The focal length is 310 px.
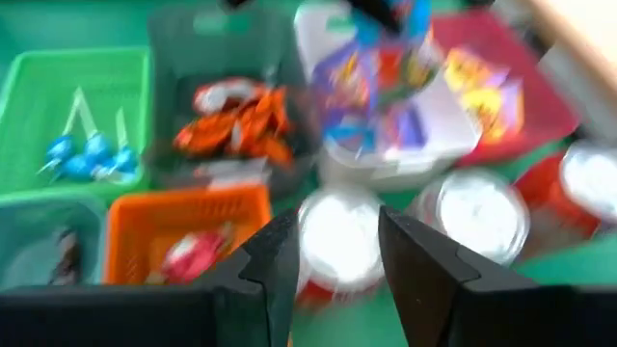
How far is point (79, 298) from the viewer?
3.5cm

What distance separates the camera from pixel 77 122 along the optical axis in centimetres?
31.6

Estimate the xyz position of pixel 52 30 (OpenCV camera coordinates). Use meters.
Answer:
(-0.321, -0.180, 0.391)

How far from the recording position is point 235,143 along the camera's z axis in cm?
28.7

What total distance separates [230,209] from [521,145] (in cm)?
28.6

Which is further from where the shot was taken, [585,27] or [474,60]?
[585,27]

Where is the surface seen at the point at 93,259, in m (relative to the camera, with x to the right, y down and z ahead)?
(-0.176, 0.071, 0.255)

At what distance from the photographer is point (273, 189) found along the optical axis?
0.908 feet

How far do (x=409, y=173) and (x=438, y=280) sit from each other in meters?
0.222

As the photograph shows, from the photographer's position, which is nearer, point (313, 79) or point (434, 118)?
point (434, 118)

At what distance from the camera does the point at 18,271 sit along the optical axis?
246mm

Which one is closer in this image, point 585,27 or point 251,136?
point 251,136

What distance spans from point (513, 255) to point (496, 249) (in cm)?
1.1

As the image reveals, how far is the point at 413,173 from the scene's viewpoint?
28.0 centimetres

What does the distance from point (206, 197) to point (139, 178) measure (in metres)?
0.053

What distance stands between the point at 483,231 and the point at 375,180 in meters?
0.115

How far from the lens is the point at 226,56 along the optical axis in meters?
0.365

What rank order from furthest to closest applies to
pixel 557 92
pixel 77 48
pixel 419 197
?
pixel 77 48
pixel 557 92
pixel 419 197

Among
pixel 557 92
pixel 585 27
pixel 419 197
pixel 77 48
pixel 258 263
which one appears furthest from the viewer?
pixel 585 27

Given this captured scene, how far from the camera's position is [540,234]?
22.9 cm

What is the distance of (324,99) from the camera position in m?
0.347

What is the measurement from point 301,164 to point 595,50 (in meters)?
0.508

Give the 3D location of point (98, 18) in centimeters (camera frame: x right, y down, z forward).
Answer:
(-27.6, -20.5, 41.0)
